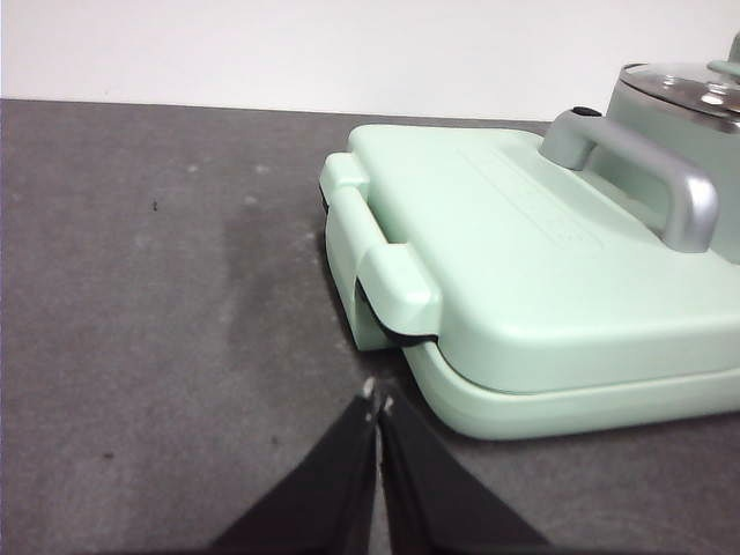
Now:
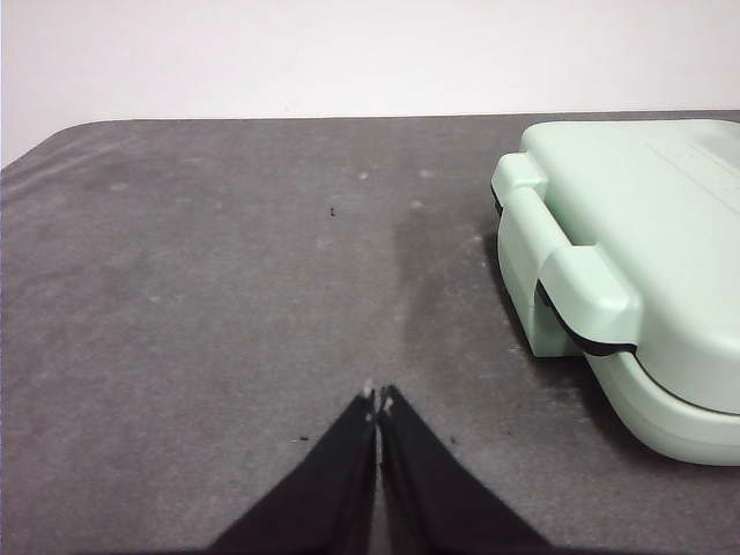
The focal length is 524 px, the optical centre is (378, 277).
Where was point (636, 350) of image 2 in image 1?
[438, 340]
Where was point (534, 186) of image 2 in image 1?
[358, 186]
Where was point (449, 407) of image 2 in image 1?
[272, 407]
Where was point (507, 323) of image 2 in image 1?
[335, 319]
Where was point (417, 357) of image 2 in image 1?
[242, 359]
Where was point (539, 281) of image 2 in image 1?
[357, 278]
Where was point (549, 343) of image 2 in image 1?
[371, 337]
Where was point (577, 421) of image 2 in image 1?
hidden
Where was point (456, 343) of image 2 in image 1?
[283, 342]
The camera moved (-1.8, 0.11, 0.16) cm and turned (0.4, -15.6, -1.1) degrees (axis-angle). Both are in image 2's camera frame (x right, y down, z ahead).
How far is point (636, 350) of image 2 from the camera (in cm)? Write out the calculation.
In image 1: (438, 340)
Lens distortion: small
Without the rotation = (438, 340) rotated by (-0.4, 15.6, 1.1) degrees = (590, 351)
Parallax in x = 590 - 636 = -46 px
Pixels from centre = 590 - 378 = 212 px
Depth = (focal length · move right - pixels from centre · move ahead) / parallax = (524 · (-1.8) - 212 · 0.16) / (-46) = (-943.2 - 33.92) / (-46) = -977.12 / (-46) = 21.2 cm
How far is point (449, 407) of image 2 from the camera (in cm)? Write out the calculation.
In image 1: (272, 407)
Lens distortion: small
Without the rotation = (272, 407) rotated by (-0.4, 15.6, 1.1) degrees = (414, 408)
Parallax in x = 414 - 449 = -35 px
Pixels from centre = 414 - 378 = 36 px
Depth = (focal length · move right - pixels from centre · move ahead) / parallax = (524 · (-1.8) - 36 · 0.16) / (-35) = (-943.2 - 5.76) / (-35) = -948.96 / (-35) = 27.1 cm
